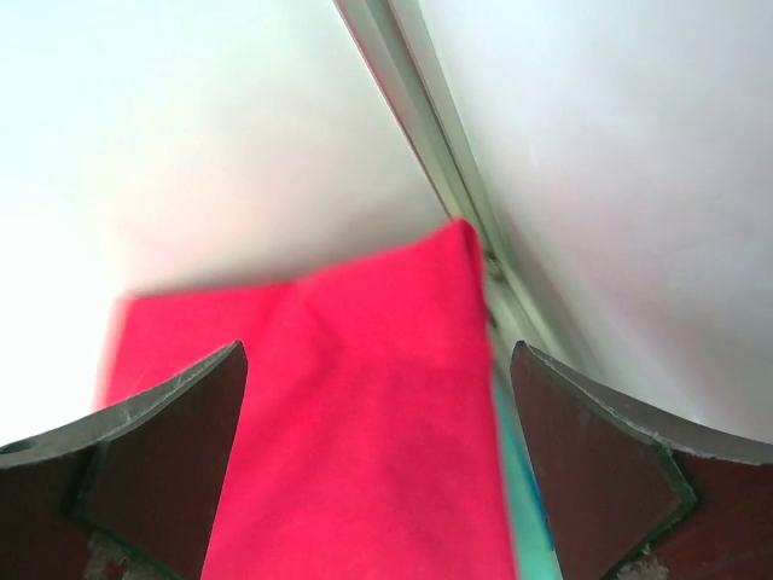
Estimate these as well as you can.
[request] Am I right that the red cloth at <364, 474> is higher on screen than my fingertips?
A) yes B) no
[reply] B)
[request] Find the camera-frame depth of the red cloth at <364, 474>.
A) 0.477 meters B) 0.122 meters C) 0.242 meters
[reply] C)
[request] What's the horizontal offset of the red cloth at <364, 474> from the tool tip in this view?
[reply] left: 0.008 meters
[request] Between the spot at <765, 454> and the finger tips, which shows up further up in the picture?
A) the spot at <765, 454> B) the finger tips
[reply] B)
